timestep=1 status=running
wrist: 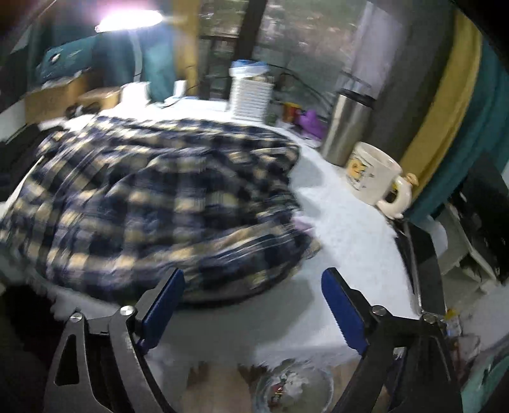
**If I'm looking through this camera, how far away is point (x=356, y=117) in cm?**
30.4 centimeters

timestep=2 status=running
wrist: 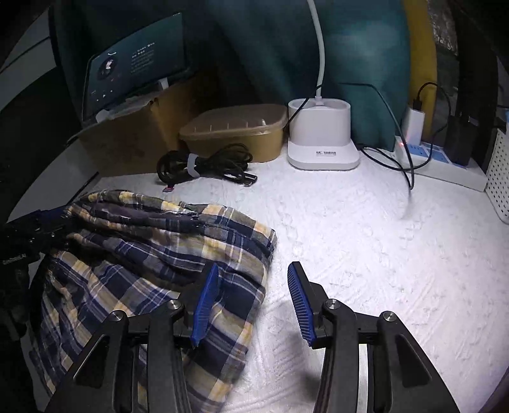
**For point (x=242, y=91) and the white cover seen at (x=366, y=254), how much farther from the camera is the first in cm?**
14.2 centimeters

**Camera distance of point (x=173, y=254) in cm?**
12.7 centimeters

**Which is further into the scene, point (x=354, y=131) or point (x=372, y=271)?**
point (x=354, y=131)

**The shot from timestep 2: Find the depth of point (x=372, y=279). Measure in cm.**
12.1 centimeters

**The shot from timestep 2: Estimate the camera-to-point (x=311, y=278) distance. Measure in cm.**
13.5 centimeters

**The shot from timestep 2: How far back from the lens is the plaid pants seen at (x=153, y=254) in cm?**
12.8 centimeters

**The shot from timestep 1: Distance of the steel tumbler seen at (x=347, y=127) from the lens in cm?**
32.4 centimeters

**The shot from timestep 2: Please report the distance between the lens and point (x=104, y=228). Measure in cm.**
13.0 centimeters

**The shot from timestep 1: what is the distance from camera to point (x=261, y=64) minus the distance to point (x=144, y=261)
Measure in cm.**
24.1 centimeters

